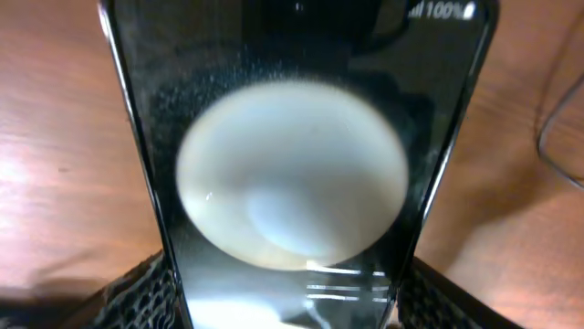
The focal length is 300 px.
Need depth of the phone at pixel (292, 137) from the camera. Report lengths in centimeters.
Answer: 7.0cm
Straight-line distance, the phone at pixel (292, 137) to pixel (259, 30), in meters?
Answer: 0.024m
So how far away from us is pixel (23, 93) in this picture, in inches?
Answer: 9.2in
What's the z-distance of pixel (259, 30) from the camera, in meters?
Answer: 0.061m
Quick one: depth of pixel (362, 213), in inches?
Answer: 3.1in
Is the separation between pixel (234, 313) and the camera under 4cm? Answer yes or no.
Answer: no
